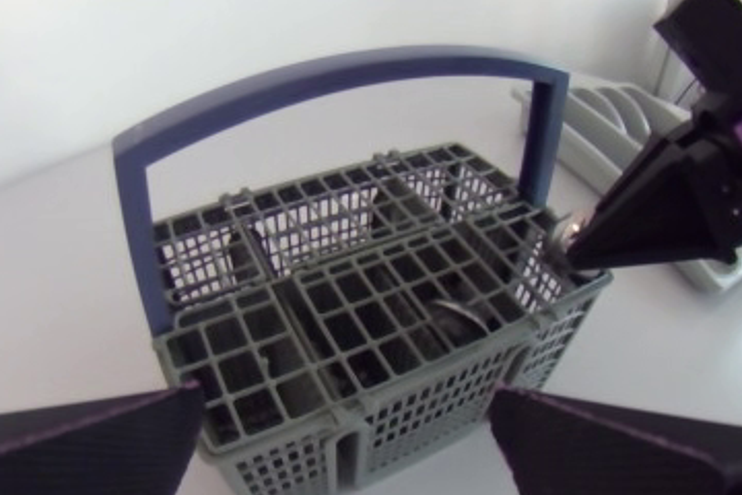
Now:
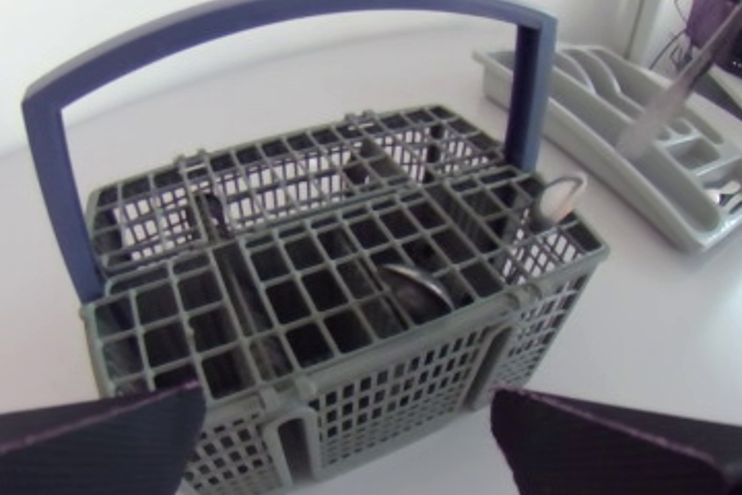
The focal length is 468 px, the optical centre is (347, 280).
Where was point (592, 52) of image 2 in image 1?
[623, 90]
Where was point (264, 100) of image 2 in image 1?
[306, 132]
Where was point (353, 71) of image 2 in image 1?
[391, 105]
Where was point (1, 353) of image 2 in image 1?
[50, 365]
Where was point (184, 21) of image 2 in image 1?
[264, 92]
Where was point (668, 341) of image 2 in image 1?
[683, 376]
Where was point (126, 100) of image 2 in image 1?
hidden
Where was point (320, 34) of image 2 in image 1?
hidden
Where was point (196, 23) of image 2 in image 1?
[275, 94]
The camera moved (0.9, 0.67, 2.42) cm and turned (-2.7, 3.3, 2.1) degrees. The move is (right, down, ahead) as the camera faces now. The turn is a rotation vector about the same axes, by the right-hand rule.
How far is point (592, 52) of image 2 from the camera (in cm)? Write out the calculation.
Match in image 1: (623, 90)
Lens distortion: too large to triangulate
Depth ~ 59.2 cm
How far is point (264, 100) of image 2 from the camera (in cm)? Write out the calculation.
Match in image 1: (306, 132)
Lens distortion: too large to triangulate
Depth ~ 52.8 cm
